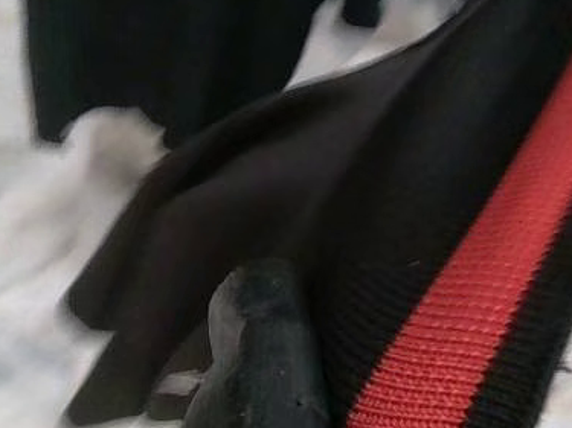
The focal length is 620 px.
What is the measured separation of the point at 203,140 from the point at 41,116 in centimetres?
73.9

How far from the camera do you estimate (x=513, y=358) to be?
6.2 centimetres

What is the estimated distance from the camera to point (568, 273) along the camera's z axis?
6.7 centimetres

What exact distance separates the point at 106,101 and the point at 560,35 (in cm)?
81.2

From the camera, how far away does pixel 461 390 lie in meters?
0.061

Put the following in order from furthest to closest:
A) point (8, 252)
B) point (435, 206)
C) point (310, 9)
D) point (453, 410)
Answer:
point (8, 252)
point (310, 9)
point (435, 206)
point (453, 410)

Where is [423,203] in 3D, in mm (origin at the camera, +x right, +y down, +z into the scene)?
(18, -1, 83)

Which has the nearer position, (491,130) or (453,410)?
(453,410)

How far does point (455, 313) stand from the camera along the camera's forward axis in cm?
6.6

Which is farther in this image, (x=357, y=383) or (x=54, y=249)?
(x=54, y=249)

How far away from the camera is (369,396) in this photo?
0.065 m

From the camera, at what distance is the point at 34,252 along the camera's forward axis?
0.911m

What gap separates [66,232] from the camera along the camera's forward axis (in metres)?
0.939

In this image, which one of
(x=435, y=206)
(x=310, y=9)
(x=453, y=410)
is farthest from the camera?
(x=310, y=9)

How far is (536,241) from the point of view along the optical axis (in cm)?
7.0

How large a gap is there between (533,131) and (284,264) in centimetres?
3.7

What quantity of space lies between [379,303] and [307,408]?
0.017m

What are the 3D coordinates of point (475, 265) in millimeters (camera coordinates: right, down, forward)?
(21, 6, 70)

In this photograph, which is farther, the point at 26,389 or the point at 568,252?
the point at 26,389

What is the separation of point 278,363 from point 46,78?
31.37 inches

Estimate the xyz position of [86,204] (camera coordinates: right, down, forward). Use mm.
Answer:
(-318, -14, 973)

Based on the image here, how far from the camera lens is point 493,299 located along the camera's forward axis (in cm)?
6.6
